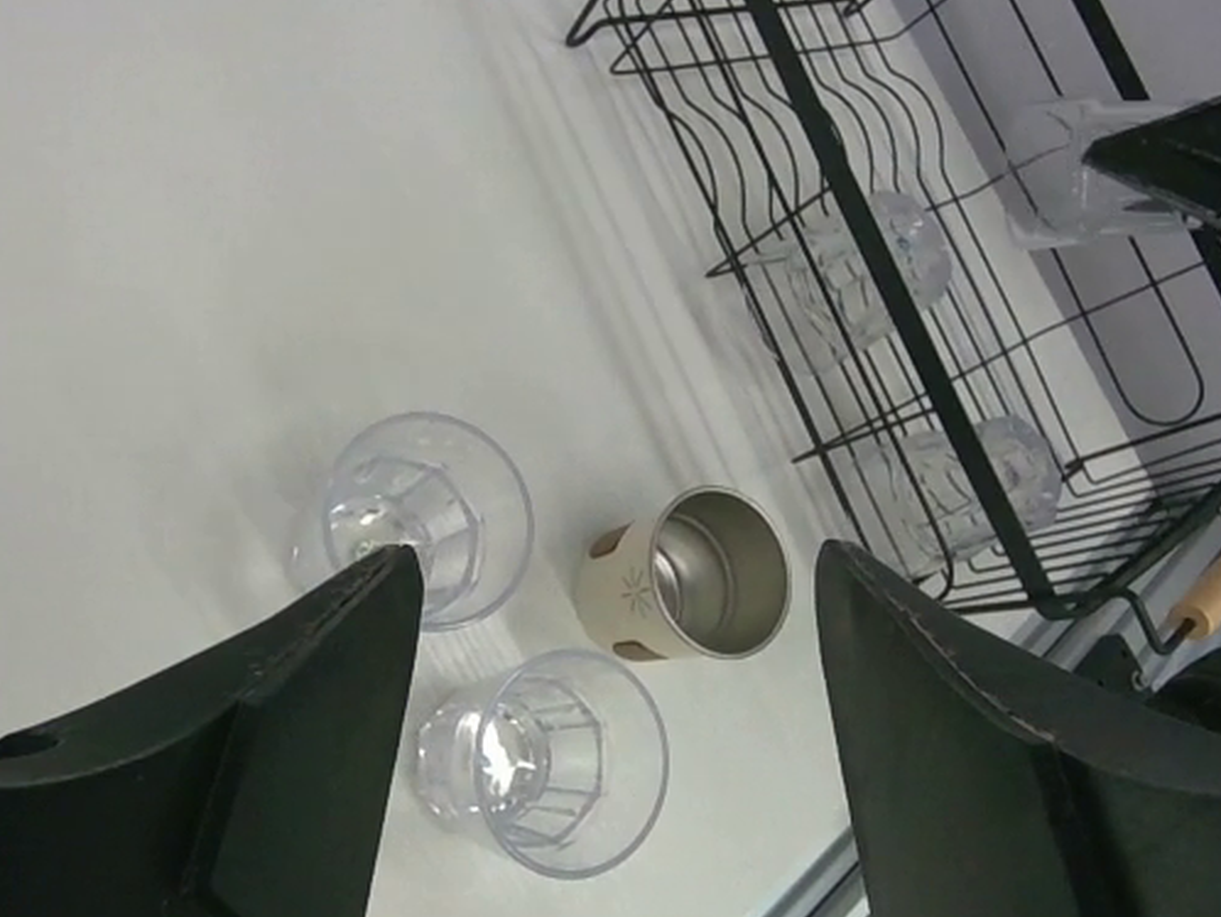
hey which is further back, the tan cup or the rack rack
Do you know how wide the tan cup is in cm? Leave out the unit. 10.0
